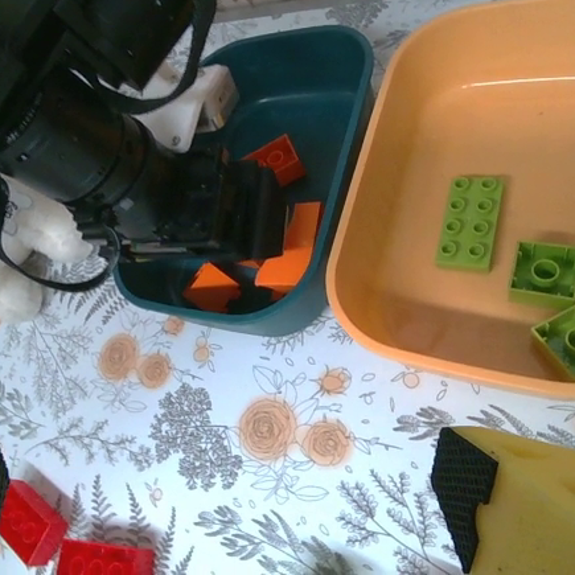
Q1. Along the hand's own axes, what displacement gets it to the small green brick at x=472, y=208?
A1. 16.7 centimeters to the right, 3.9 centimeters down and 24.2 centimeters forward.

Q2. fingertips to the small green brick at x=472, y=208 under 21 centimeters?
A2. No.

